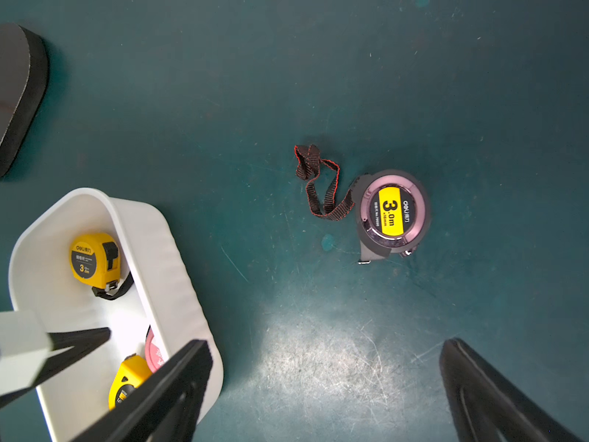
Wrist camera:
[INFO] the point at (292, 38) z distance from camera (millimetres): 255
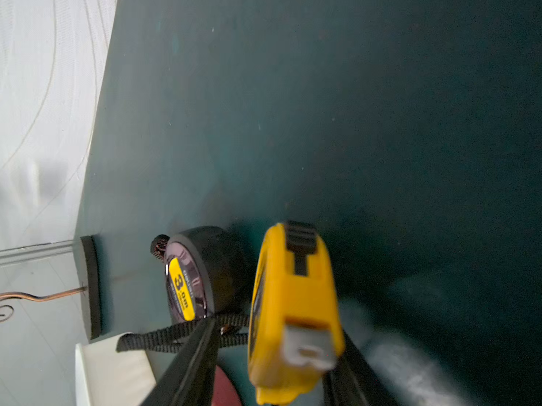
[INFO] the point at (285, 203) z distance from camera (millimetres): 131
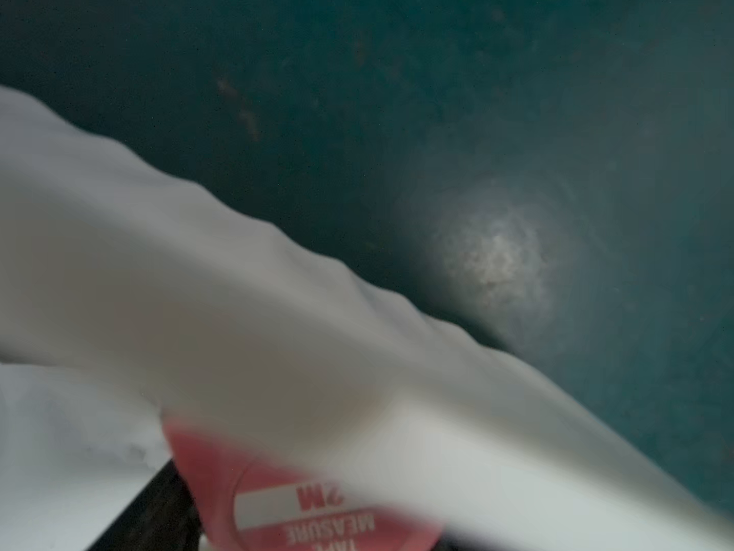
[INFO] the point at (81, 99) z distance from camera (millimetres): 61
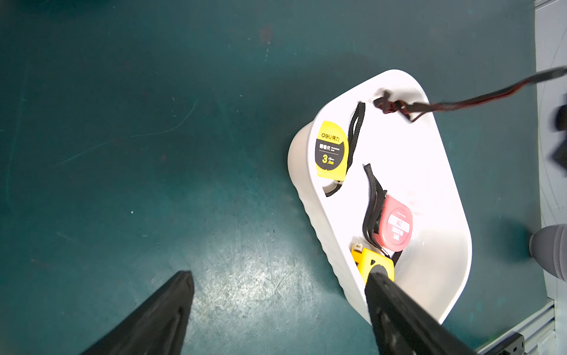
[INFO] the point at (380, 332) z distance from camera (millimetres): 88
